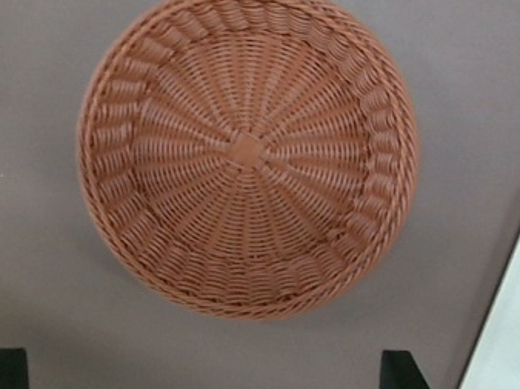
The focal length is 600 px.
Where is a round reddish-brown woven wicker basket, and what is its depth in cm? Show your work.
Location: (246, 125)
Edges: (79, 149), (417, 149)
Size in pixels = 417 - 79 = 338 px
Physical size: about 28.9 cm
Depth = focal length * physical size / size in pixels = 600 * 28.9 / 338 = 51.3 cm
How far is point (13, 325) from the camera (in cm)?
60.8
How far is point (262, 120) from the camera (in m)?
0.541
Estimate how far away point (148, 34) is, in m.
0.508
